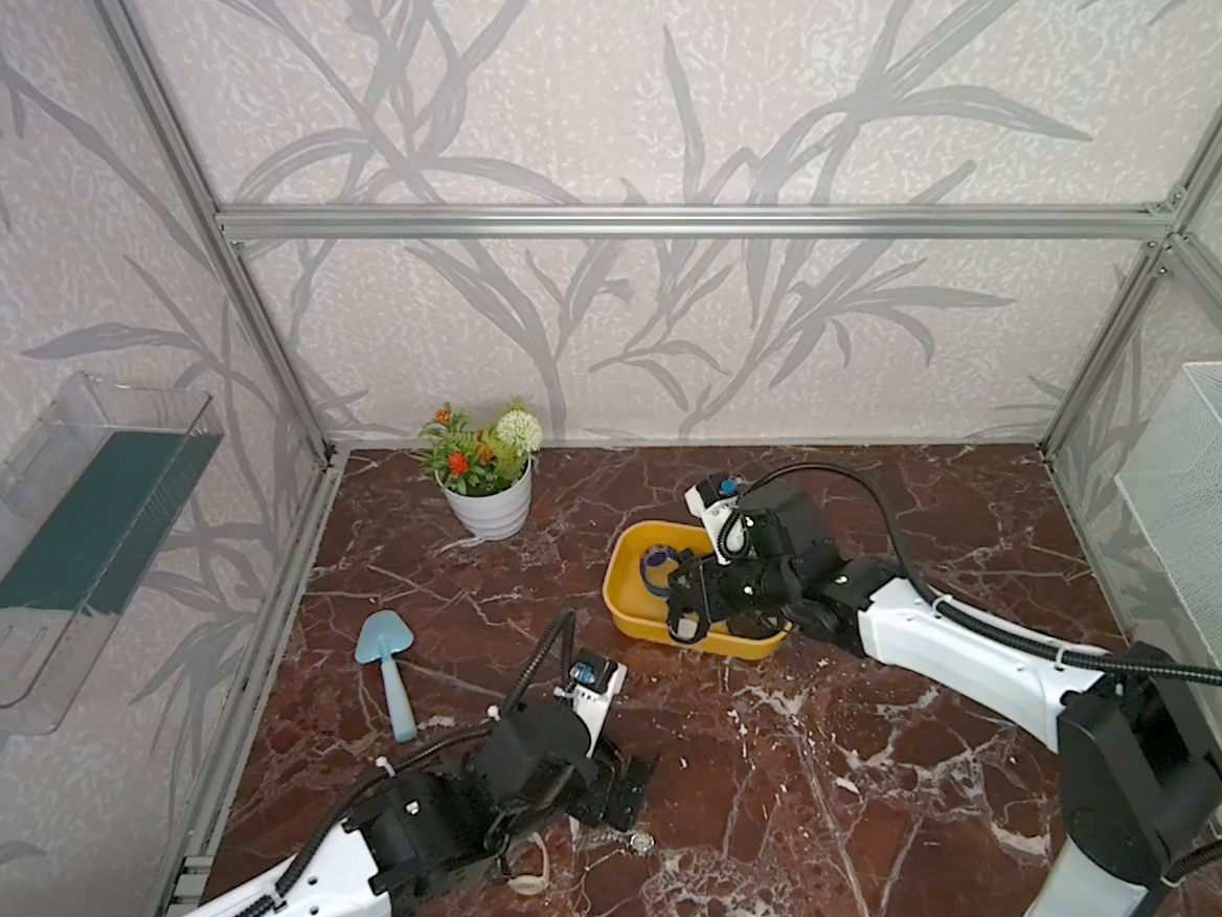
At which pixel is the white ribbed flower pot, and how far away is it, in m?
(500, 513), 1.064 m
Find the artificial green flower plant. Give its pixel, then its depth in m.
(471, 460), 1.005 m
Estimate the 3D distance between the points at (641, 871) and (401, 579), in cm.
51.2
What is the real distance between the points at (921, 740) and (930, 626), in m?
0.410
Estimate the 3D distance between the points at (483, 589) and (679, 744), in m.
0.347
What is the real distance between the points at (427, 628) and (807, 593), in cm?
56.0
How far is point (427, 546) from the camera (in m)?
1.113
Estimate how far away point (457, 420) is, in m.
1.016
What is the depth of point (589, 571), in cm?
108.2
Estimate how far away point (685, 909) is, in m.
0.805
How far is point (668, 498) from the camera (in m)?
1.168
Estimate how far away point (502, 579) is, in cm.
107.6
